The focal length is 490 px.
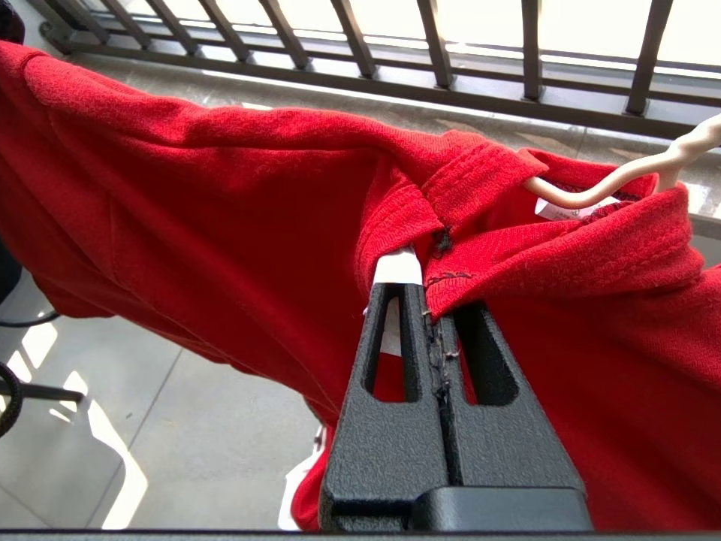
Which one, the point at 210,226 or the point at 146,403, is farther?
the point at 146,403

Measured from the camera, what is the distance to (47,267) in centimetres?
19.9

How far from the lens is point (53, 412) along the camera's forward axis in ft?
3.658

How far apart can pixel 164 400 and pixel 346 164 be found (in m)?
1.024

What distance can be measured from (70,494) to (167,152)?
1147 mm

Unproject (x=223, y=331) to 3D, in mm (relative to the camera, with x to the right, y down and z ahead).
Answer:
(-48, 22, 172)

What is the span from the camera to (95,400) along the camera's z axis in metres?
1.089

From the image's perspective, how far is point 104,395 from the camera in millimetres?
1087

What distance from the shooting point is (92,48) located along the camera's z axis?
1.045 meters

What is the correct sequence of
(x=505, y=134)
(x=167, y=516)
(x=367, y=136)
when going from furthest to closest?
(x=167, y=516)
(x=505, y=134)
(x=367, y=136)

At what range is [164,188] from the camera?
15.5 cm

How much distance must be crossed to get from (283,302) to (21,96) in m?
0.115

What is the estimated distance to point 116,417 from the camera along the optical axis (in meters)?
1.055

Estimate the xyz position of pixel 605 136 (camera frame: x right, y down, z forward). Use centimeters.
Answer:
(32.5, -17.8, 63.1)

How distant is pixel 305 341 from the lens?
0.158m

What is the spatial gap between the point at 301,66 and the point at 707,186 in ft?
2.008

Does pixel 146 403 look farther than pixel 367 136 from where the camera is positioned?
Yes
